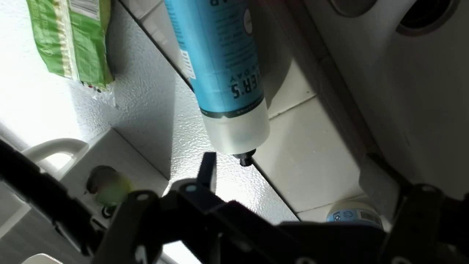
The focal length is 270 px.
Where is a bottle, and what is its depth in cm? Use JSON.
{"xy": [212, 23], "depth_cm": 18.6}
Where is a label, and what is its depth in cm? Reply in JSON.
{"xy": [360, 216], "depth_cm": 31.3}
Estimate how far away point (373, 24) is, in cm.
29.3
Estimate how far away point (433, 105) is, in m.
0.343
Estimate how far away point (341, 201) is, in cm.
34.3
